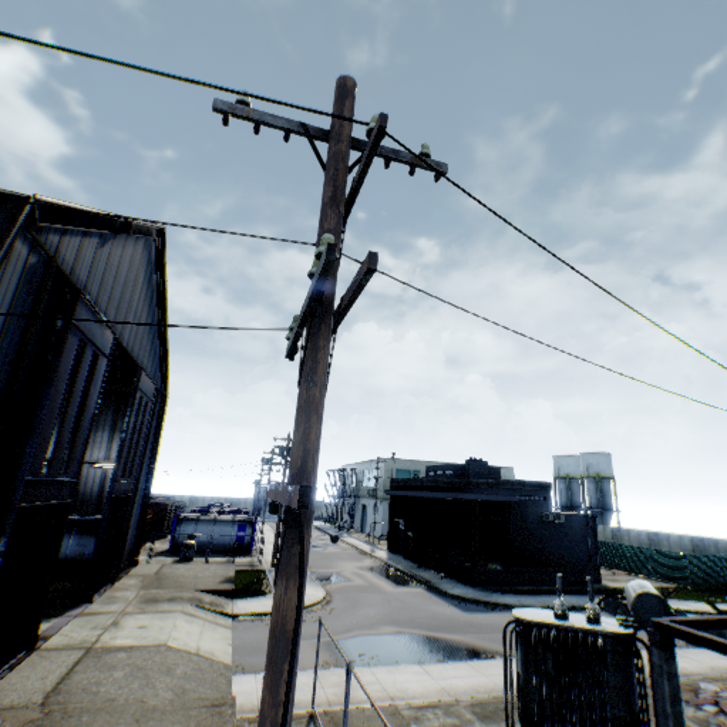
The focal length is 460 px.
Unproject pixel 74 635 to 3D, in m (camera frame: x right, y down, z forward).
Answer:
(-9.86, 9.30, 17.16)

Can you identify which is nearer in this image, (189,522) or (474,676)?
(474,676)

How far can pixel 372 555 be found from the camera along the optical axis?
45.2 meters

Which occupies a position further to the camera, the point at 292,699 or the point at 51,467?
the point at 51,467

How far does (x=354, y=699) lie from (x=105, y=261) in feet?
53.1

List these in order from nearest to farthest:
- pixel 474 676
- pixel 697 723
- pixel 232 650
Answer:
pixel 697 723, pixel 474 676, pixel 232 650

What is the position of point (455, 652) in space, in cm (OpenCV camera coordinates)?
(381, 1149, 1878)

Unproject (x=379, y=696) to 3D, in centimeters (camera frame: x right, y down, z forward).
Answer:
(55, 977, 1411)

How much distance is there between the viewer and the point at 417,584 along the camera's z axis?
32.6 metres

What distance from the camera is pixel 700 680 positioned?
52.3 feet

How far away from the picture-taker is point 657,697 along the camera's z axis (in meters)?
8.44

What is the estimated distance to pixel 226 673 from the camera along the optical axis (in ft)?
50.6

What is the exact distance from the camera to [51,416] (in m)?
14.0

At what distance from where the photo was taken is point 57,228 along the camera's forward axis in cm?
1248

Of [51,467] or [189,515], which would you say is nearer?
[51,467]

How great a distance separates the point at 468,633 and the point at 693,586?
81.6 feet

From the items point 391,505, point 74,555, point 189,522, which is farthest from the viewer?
point 391,505

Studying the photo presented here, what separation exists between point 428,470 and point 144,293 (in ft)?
115

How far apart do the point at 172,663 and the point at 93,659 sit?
2324 mm

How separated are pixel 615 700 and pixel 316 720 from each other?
292 inches

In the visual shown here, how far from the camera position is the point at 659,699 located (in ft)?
27.6

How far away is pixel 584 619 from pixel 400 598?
728 inches

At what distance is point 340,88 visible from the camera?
4332mm
